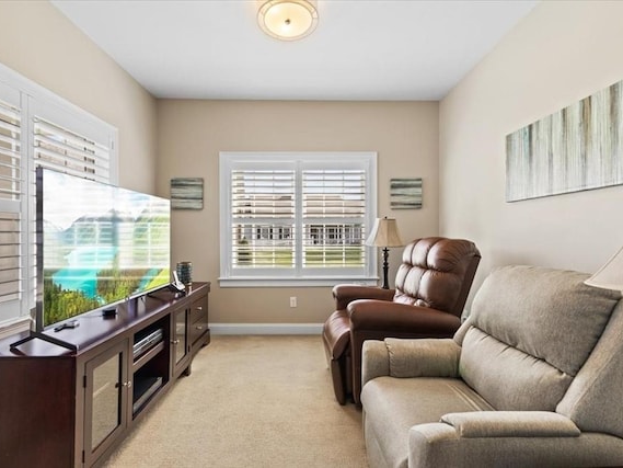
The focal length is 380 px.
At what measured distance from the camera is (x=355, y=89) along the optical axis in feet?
12.7

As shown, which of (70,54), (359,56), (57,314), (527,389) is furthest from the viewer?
(359,56)

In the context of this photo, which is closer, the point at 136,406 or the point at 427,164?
the point at 136,406

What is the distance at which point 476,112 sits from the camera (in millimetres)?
3359

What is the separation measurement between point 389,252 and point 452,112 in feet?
5.19

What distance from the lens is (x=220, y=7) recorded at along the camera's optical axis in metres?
2.47

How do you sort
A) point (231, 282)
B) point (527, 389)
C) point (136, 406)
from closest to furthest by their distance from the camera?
point (527, 389), point (136, 406), point (231, 282)

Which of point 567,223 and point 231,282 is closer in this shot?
point 567,223

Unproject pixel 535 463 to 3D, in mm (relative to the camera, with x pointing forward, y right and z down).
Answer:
(1148, 669, 682)

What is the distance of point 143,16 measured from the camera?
8.45 ft

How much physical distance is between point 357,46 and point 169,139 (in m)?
2.29

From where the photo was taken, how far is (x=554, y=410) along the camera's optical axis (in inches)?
52.8

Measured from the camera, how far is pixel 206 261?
13.8 feet

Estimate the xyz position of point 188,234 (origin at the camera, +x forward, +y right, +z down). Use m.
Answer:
(4.21, -1.36, 0.00)

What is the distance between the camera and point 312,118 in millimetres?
4199

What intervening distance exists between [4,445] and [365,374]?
159 cm

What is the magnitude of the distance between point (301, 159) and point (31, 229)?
2.67m

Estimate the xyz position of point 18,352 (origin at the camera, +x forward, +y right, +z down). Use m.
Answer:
(1.59, -1.23, 0.50)

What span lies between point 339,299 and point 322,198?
4.46 ft

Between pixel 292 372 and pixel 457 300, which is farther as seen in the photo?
pixel 292 372

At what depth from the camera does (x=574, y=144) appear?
2.11 meters

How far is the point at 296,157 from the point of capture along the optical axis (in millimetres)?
4225

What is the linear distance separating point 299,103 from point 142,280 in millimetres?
2530
